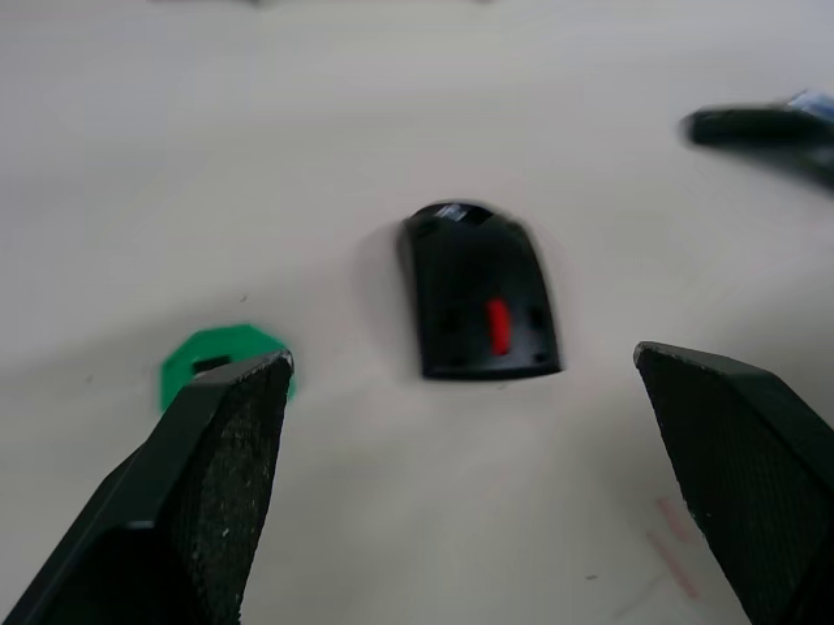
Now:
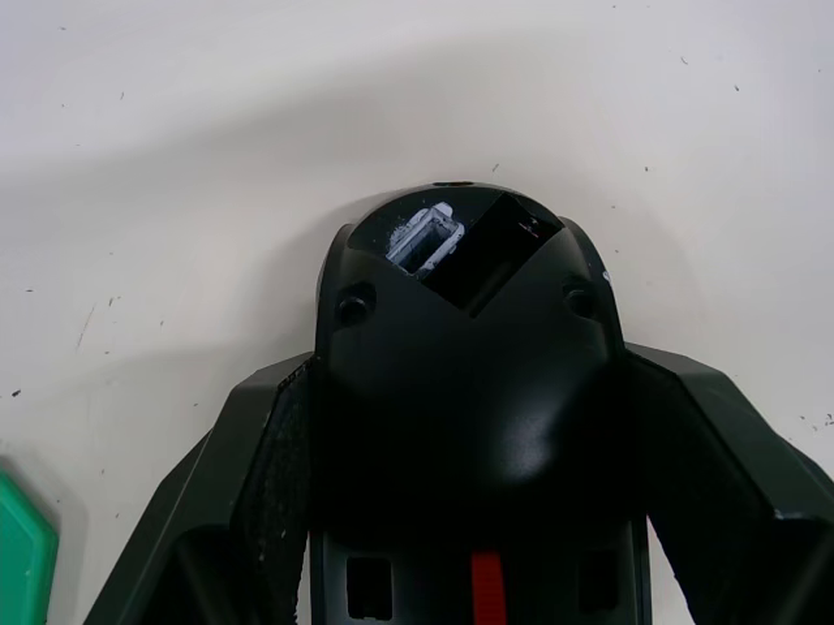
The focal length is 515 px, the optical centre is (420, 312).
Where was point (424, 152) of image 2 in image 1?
[403, 193]
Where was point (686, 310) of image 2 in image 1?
[547, 250]
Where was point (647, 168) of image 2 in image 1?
[514, 196]
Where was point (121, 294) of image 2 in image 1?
[255, 261]
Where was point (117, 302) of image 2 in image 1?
[253, 265]
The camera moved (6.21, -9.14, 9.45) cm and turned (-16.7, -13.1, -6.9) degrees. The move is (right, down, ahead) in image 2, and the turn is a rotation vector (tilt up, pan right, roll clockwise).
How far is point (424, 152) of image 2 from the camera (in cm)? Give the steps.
Same point in image 1: (403, 193)
Lens distortion: small
Without the rotation = (403, 193) rotated by (16.7, 13.1, 6.9) degrees = (555, 19)
Shift in y = 19 − 152 = -133 px
Pixels from centre = 19 − 312 = -293 px
Depth = (focal length × move down − pixels from centre × move ahead) ÷ shift = (515 × (-9.14) − (-293) × 9.45) ÷ (-133) = (-4707.1 − (-2768.85)) ÷ (-133) = -1938.25 ÷ (-133) = 14.6 cm
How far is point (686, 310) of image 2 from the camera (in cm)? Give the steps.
Same point in image 1: (547, 250)
Lens distortion: small
Without the rotation = (547, 250) rotated by (16.7, 13.1, 6.9) degrees = (718, 100)
Shift in y = 100 − 310 = -210 px
Pixels from centre = 100 − 312 = -212 px
Depth = (focal length × move down − pixels from centre × move ahead) ÷ shift = (515 × (-9.14) − (-212) × 9.45) ÷ (-210) = (-4707.1 − (-2003.4)) ÷ (-210) = -2703.7 ÷ (-210) = 12.9 cm
